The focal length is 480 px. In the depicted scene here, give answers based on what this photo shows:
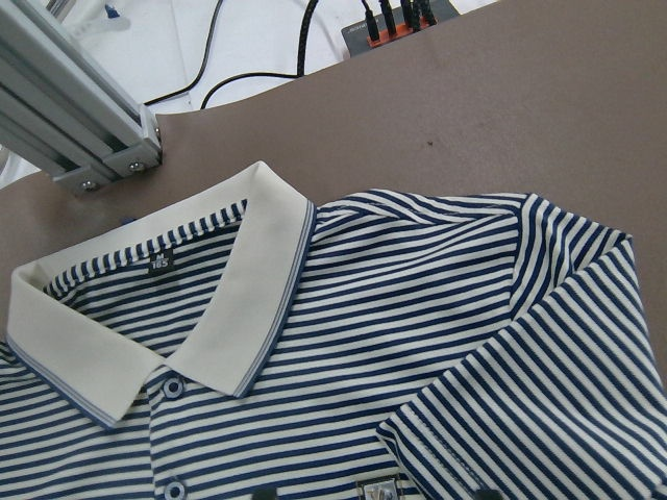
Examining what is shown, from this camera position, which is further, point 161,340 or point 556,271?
point 161,340

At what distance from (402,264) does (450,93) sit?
11.0 cm

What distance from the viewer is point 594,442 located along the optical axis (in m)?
0.20

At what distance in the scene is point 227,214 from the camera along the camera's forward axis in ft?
0.91

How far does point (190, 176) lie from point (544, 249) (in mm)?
210

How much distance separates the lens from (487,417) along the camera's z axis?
212 millimetres

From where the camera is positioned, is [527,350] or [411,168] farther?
[411,168]

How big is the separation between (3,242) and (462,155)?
0.30 metres

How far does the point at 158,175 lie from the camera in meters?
0.31

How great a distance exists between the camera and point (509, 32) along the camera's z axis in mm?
289

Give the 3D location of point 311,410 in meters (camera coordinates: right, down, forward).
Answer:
(-0.012, 0.080, 0.238)

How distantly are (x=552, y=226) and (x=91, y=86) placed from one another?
24.0 centimetres

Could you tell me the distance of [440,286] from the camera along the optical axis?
0.784 feet

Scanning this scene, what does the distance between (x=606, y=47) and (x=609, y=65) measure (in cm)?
1.2

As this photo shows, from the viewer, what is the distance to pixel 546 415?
0.21m

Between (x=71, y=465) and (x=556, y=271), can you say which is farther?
(x=71, y=465)

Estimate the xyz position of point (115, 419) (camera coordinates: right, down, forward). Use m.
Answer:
(-0.115, 0.090, 0.253)

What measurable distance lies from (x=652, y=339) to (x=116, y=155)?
0.999ft

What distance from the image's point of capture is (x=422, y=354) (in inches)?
9.19

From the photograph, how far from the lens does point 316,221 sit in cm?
26.5

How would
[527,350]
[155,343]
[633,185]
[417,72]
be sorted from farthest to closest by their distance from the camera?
[417,72], [155,343], [633,185], [527,350]

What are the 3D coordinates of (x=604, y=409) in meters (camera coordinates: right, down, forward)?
(0.113, 0.068, 0.202)

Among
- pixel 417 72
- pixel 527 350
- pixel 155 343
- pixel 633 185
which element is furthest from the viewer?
pixel 417 72
